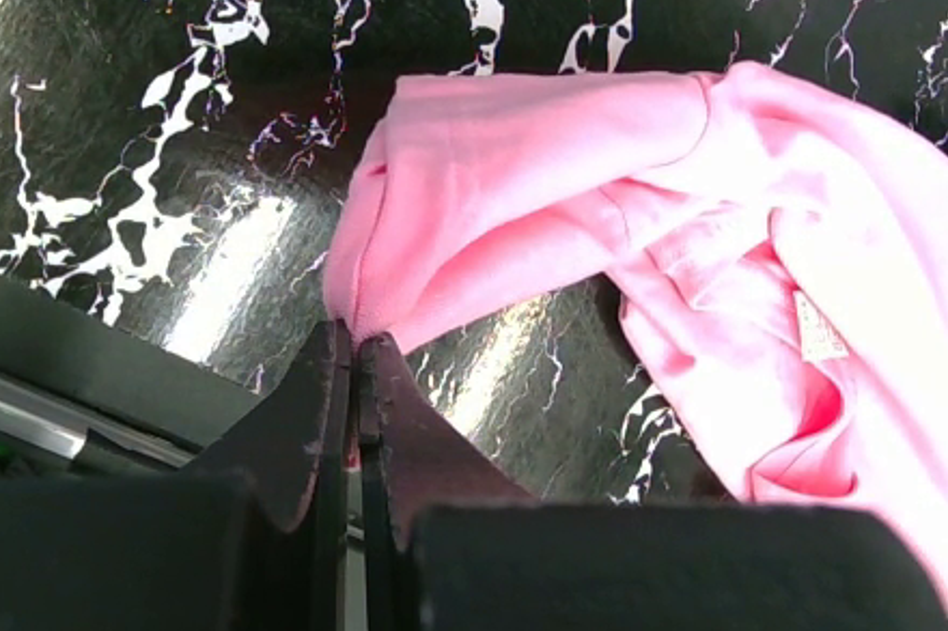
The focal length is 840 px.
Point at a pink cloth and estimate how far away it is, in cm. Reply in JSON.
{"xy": [727, 192], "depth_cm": 30.5}
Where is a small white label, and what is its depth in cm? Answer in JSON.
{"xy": [824, 343], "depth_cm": 36.6}
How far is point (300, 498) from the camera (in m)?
0.074
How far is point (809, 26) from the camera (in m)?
0.369
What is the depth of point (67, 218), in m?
0.295
